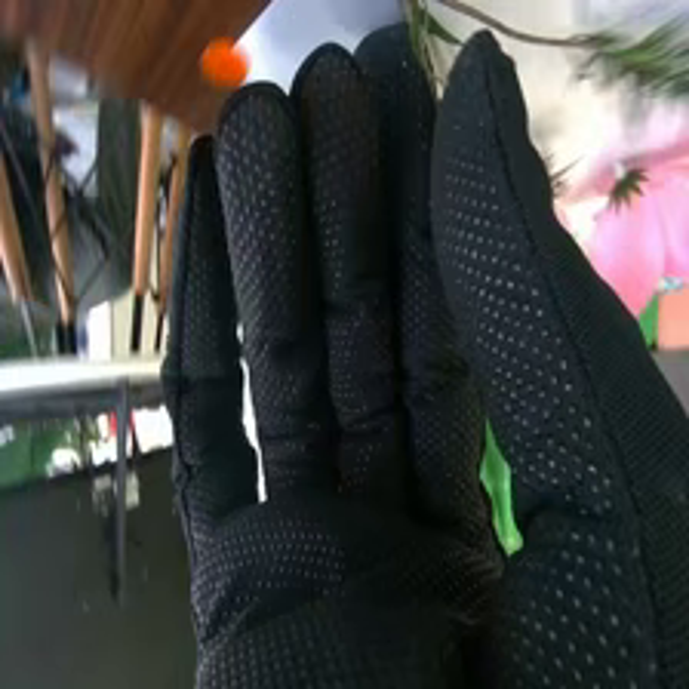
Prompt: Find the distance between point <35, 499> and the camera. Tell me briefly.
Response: 523 millimetres.

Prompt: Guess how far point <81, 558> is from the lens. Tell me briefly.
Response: 560 millimetres, roughly.

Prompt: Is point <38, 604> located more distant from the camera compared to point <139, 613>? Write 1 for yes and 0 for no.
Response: 0

